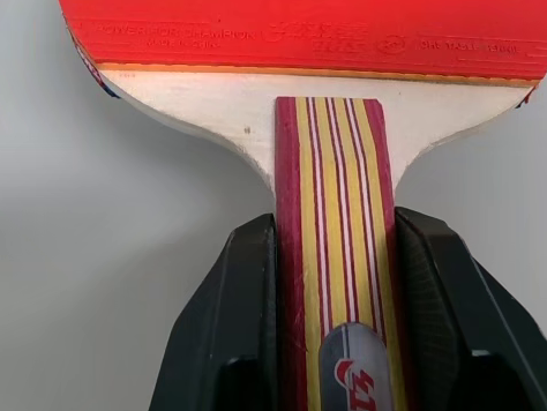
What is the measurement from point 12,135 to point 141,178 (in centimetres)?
4.7

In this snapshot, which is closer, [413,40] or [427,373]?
[427,373]

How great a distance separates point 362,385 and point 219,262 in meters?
0.029

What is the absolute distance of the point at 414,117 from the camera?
0.107 metres

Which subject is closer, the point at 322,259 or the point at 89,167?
the point at 322,259

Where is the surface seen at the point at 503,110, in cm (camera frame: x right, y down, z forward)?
(5.8, -2.4, 11.1)

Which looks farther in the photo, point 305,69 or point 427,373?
point 305,69

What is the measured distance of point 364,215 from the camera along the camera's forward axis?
0.085 metres

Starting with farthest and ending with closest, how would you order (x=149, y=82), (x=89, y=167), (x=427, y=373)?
1. (x=89, y=167)
2. (x=149, y=82)
3. (x=427, y=373)

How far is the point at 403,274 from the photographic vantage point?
8.0 centimetres

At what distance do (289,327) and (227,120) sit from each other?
1.93 inches

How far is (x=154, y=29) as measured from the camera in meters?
0.106

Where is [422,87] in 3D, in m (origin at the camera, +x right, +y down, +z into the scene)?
(0.037, -0.029, 0.109)

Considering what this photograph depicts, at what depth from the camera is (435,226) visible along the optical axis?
77 millimetres

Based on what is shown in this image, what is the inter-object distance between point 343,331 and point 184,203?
0.272 feet

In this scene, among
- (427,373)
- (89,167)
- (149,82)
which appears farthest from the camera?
(89,167)

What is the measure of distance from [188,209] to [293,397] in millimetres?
83

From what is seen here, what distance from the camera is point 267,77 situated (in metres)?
0.106

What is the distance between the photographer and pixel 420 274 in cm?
7.1

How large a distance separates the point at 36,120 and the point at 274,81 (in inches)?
3.69

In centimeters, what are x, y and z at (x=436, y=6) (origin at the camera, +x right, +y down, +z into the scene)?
(4.3, -5.2, 11.5)

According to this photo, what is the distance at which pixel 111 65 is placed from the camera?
4.11 inches

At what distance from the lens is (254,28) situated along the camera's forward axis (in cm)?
10.8
